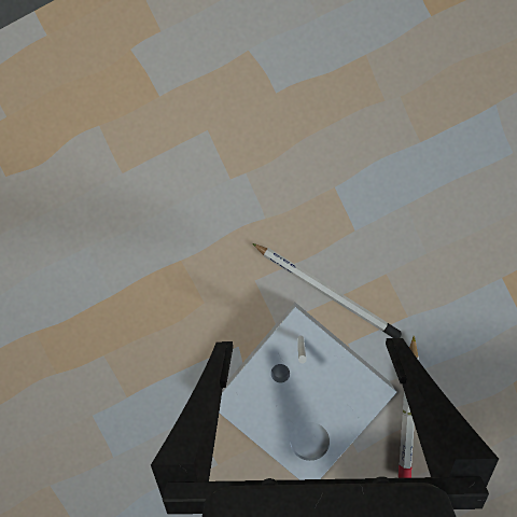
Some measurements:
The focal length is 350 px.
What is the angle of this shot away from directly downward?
6°
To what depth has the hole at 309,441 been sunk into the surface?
0.3 cm
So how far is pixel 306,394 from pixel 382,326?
7.4 cm
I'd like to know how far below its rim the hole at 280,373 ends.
0.9 cm
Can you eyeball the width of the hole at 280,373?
1.4 cm
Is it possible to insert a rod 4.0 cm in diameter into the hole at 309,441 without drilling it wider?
no
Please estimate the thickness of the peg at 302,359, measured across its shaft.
0.5 cm
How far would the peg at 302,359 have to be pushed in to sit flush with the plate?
4.4 cm
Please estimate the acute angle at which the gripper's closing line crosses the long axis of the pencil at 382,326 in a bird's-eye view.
34°
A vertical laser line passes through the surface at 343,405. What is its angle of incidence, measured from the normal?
0°
